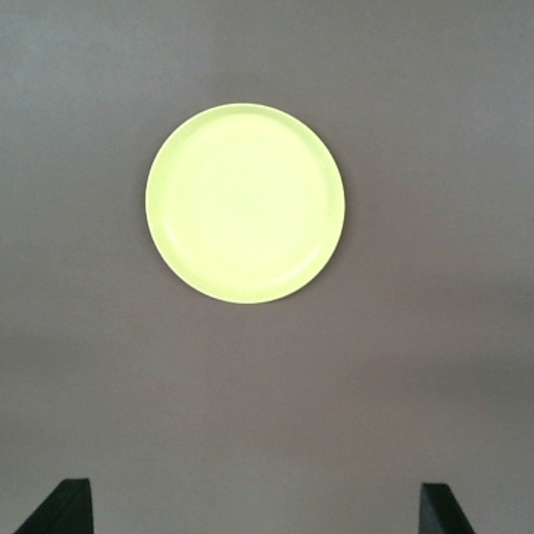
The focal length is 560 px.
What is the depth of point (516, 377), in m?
0.556
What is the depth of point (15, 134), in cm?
51.8
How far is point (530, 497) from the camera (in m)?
0.580
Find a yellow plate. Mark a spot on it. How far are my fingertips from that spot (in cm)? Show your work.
Where the fingertips would meet: pixel (262, 497), depth ≈ 16.4 cm
Yellow plate: pixel (248, 205), depth ≈ 52.5 cm
Forward = object depth - fingertip depth = 52.5 - 16.4 = 36.1 cm
Right of the fingertips ≈ -3.7 cm
Down from the fingertips ≈ -14.4 cm
Straight-line distance = √(forward² + right² + down²) = √(36.1² + (-3.7)² + (-14.4)²) = 39.0 cm
